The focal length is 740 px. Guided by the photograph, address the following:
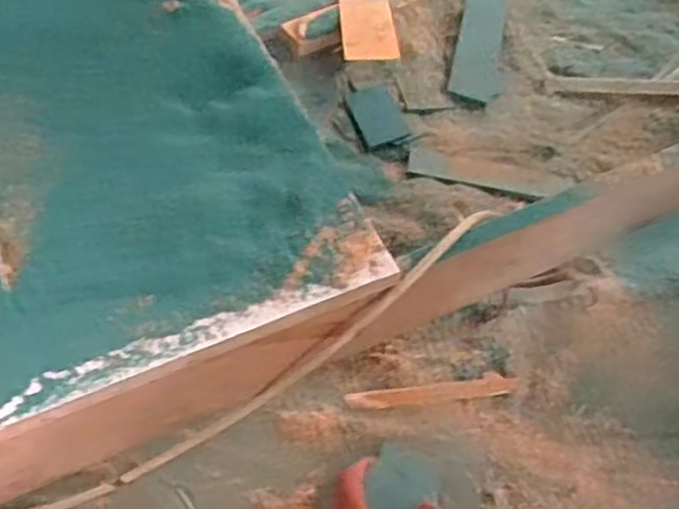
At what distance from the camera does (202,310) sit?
468 millimetres

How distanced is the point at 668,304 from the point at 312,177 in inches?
16.30

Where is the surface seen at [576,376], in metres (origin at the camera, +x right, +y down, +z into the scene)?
(0.215, 0.111, 0.688)

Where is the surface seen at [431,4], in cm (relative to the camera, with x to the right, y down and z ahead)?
(11.1, -30.2, 89.0)

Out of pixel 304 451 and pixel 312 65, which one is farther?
pixel 312 65

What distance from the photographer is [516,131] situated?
0.846m

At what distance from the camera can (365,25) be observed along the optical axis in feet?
2.608

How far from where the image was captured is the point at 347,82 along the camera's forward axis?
0.827m

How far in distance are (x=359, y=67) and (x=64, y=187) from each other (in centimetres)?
42.6

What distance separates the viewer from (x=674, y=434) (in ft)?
2.176

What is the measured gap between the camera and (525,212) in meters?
0.537

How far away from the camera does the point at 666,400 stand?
68.2cm

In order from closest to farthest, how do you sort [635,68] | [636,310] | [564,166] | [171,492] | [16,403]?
[16,403] < [171,492] < [636,310] < [564,166] < [635,68]

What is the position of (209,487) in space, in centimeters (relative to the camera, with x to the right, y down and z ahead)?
(-10.7, 19.2, 61.4)

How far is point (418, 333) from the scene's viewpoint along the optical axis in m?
0.683

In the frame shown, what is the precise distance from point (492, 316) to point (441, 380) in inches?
3.22

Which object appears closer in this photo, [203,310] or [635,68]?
[203,310]

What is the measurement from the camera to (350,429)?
25.19 inches

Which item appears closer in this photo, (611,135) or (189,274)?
(189,274)

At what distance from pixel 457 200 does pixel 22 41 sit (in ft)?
1.356

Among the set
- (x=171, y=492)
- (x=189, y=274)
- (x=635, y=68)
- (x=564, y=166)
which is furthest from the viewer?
(x=635, y=68)

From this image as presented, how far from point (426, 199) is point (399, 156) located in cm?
8.7

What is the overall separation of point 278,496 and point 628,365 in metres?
0.341
